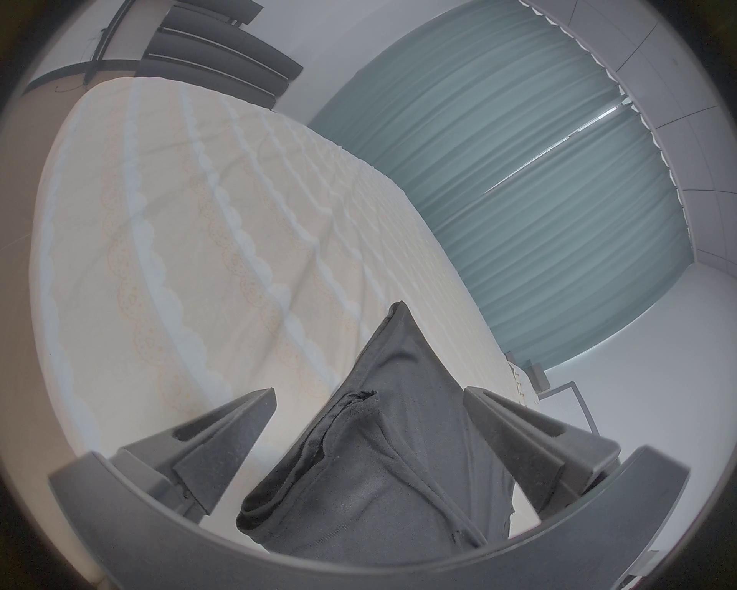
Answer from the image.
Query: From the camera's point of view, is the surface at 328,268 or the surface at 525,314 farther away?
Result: surface at 525,314
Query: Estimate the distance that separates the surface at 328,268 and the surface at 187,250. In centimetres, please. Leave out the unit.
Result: 14
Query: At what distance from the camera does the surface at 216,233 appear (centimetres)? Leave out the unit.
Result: 13
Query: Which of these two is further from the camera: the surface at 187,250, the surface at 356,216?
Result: surface at 356,216
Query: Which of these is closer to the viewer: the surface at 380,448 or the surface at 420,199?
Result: surface at 380,448
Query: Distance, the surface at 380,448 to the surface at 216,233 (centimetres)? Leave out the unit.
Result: 22
